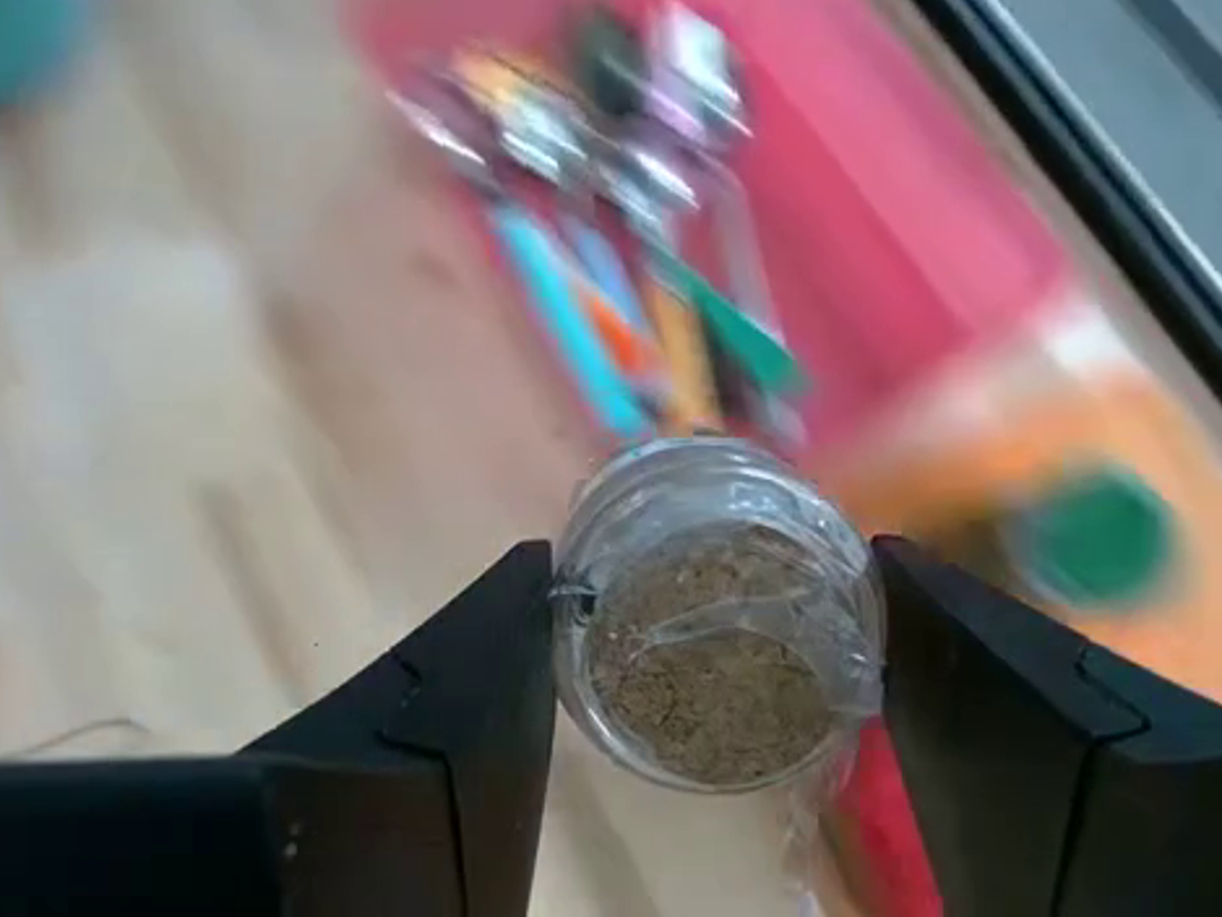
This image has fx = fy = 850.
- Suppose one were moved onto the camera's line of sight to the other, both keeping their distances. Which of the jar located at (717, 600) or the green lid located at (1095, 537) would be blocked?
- the green lid
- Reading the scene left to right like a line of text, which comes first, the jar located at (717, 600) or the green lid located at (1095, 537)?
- the jar
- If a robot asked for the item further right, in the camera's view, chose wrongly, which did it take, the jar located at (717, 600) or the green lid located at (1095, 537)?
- the jar
